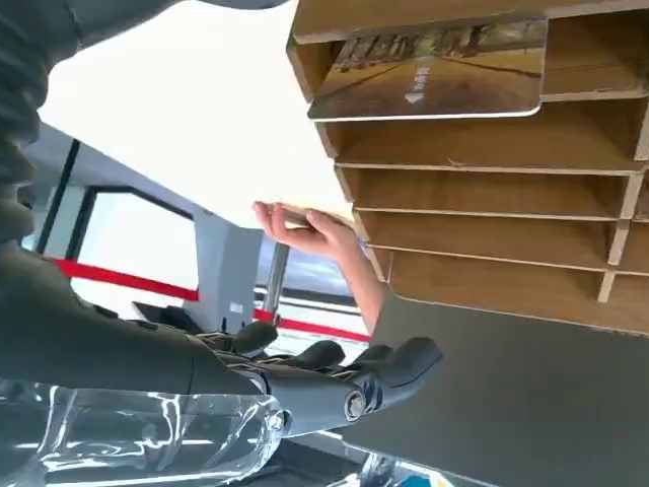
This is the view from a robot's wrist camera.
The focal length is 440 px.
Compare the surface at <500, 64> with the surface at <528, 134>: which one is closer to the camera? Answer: the surface at <500, 64>
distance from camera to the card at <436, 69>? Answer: 108 millimetres
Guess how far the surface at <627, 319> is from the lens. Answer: 181 millimetres
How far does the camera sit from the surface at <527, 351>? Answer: 282 millimetres
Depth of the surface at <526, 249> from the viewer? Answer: 179 millimetres
